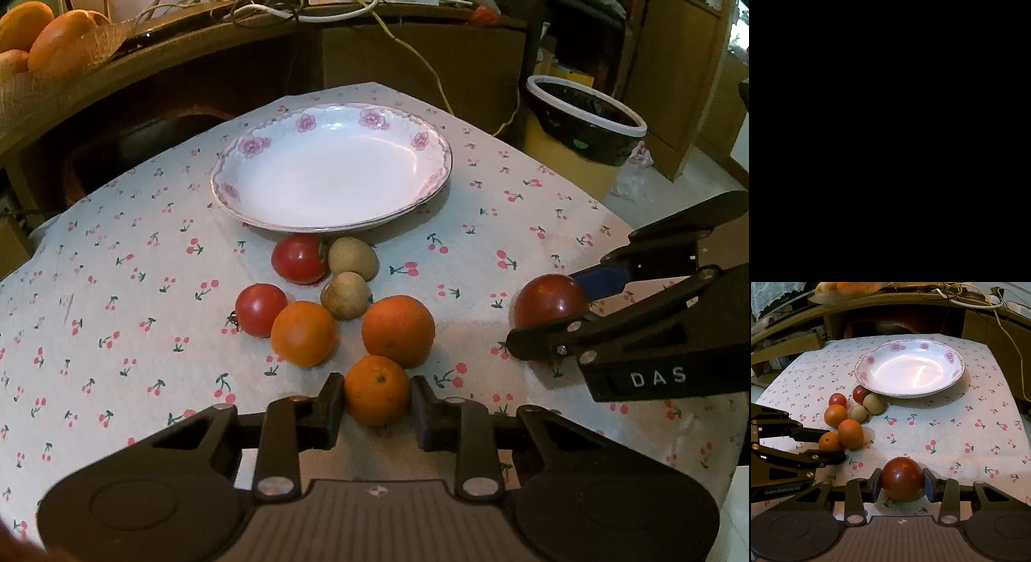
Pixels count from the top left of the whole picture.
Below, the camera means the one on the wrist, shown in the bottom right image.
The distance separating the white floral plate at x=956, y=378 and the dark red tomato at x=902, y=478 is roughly 6 inches.
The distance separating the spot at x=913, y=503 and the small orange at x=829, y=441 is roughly 5 inches.
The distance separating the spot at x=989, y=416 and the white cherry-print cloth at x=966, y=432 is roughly 2 inches.
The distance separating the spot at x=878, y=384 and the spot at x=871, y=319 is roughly 13 inches.
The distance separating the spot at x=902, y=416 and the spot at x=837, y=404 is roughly 4 inches.
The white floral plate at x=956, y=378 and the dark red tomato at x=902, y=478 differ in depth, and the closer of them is the dark red tomato.
